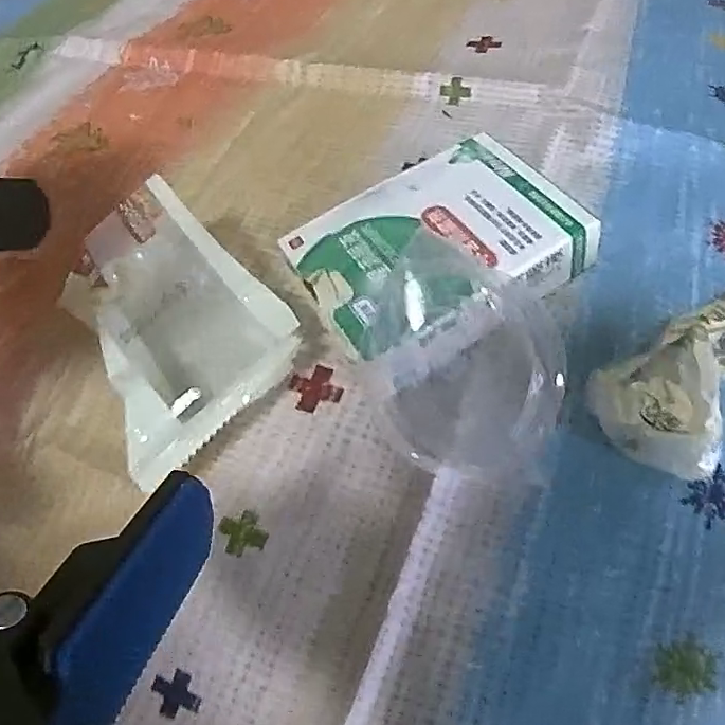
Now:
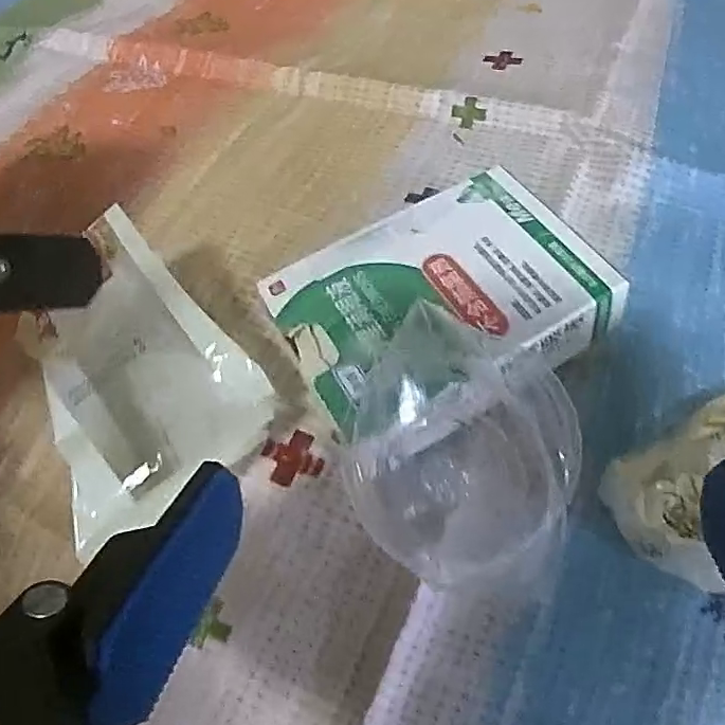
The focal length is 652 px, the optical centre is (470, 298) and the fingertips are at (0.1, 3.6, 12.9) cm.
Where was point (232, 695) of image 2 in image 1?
[269, 596]
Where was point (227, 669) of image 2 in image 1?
[264, 573]
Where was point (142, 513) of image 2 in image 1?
[187, 434]
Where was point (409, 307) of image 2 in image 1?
[411, 250]
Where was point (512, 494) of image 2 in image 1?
[510, 407]
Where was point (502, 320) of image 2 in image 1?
[491, 256]
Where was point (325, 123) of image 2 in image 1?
[327, 107]
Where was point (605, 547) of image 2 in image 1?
[592, 446]
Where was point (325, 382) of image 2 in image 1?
[343, 314]
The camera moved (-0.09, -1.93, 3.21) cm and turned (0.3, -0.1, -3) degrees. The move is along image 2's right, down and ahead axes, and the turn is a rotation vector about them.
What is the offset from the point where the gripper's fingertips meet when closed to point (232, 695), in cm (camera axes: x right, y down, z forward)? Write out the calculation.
Match in image 1: (269, 596)
Lens distortion: too large to triangulate
Estimated depth ≈ 14.2 cm
Right of the camera ≈ -6.4 cm
Down from the camera ≈ 10.7 cm
Offset = (right, down, depth) − fingertips = (-6.4, 10.7, 14.2) − (0.1, 3.6, 12.9) = (-6.5, 7.1, 1.3) cm
Between the fingers? no
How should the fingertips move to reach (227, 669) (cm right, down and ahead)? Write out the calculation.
Match in image 1: (264, 573)
Lens distortion: too large to triangulate
Estimated depth ≈ 14.7 cm
Right of the camera ≈ -6.6 cm
Down from the camera ≈ 10.1 cm
Offset = (right, down, depth) − fingertips = (-6.6, 10.1, 14.7) − (0.1, 3.6, 12.9) = (-6.7, 6.5, 1.8) cm
Between the fingers? no
